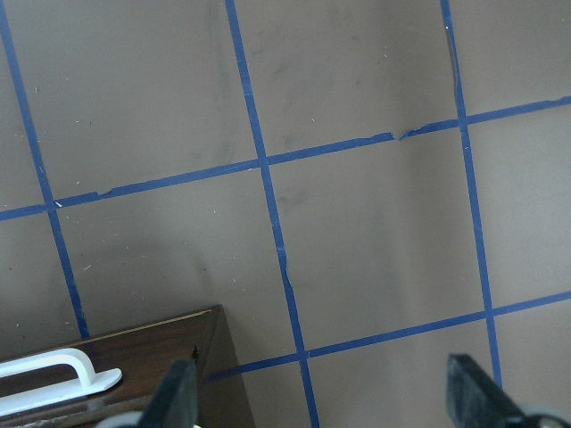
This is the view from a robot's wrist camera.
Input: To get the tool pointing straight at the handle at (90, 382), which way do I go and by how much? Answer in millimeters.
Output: left: 181mm; down: 104mm
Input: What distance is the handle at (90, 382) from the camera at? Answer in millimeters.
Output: 352mm
